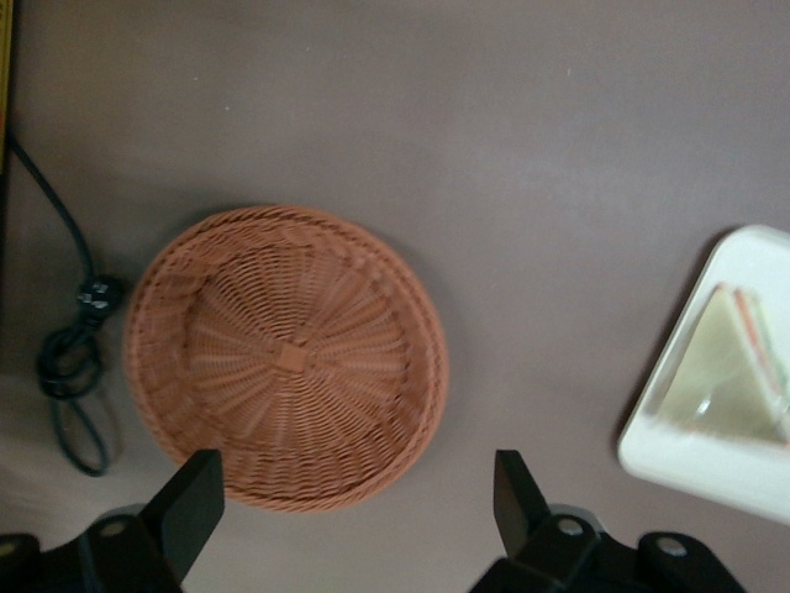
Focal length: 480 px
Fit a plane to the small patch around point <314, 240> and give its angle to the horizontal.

around 60°

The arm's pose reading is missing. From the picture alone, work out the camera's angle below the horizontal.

around 76°

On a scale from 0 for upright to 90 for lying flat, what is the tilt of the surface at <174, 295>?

around 31°

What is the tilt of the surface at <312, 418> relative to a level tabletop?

around 4°

